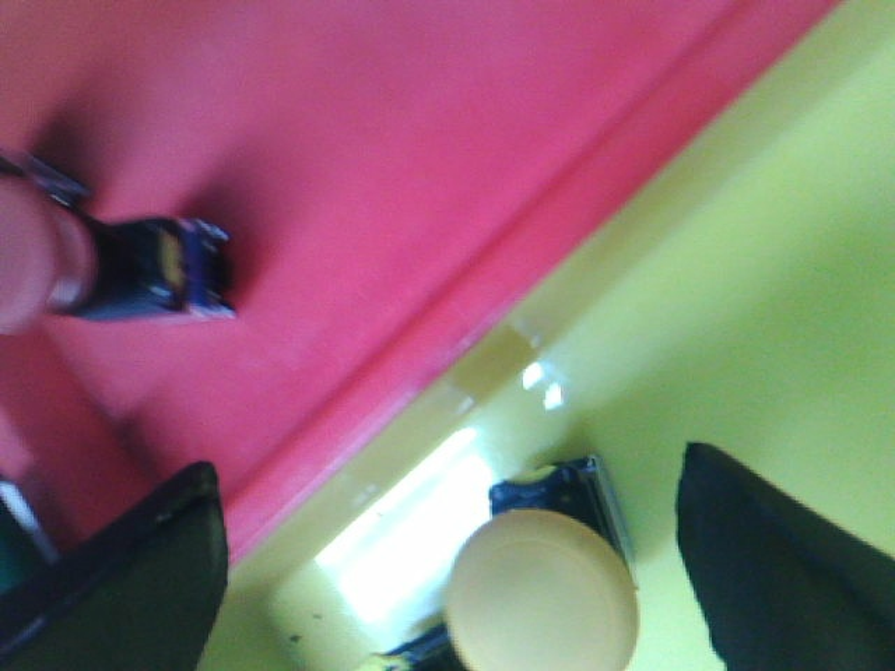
### alignment move for the adjoining red tray at [365, 155]? Reply in plain English.
The horizontal and vertical correction to target the adjoining red tray at [365, 155] is 29mm to the left and 42mm up.

### How big is the sideways gap from the hand to the yellow tray at [727, 280], and which way? Reply in plain English.
For the fingers to line up with the yellow tray at [727, 280], the hand should shift 77mm to the right.

### How much farther forward along the gripper's pointing direction is the adjoining red tray at [365, 155] than the fingertips? Reply in plain English.
Looking down the gripper's axis, the fingertips are behind the adjoining red tray at [365, 155] by 132mm.

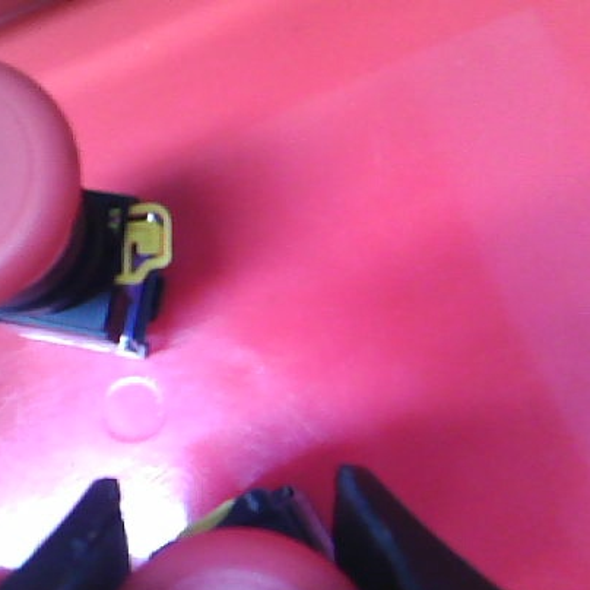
### alignment move for the red tray at [460, 219]? Reply in plain English.
The horizontal and vertical correction to target the red tray at [460, 219] is 51mm to the right and 37mm up.

### How much farther forward along the gripper's pointing direction is the red tray at [460, 219] than the fingertips? Reply in plain English.
Looking down the gripper's axis, the fingertips are behind the red tray at [460, 219] by 67mm.

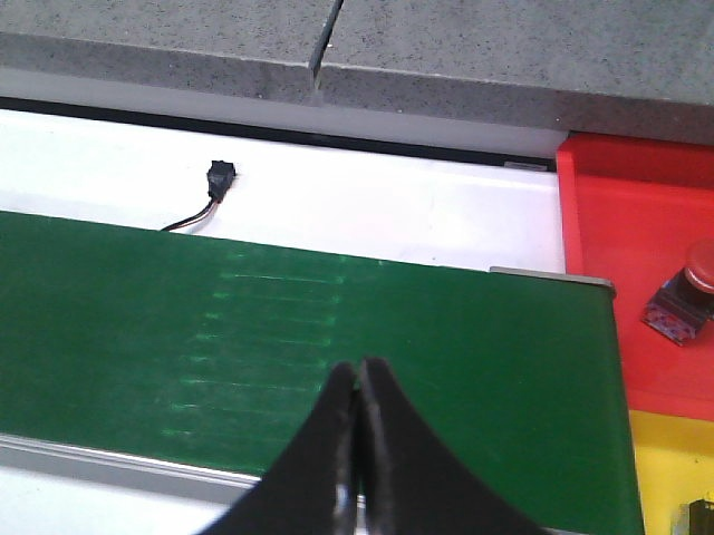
### alignment move for the yellow tray at [669, 467]? Reply in plain English.
The horizontal and vertical correction to target the yellow tray at [669, 467] is 195mm to the right and 178mm down.

### How much farther forward along the gripper's pointing direction is the yellow tray at [669, 467] than the fingertips? Reply in plain English.
Looking down the gripper's axis, the fingertips are behind the yellow tray at [669, 467] by 184mm.

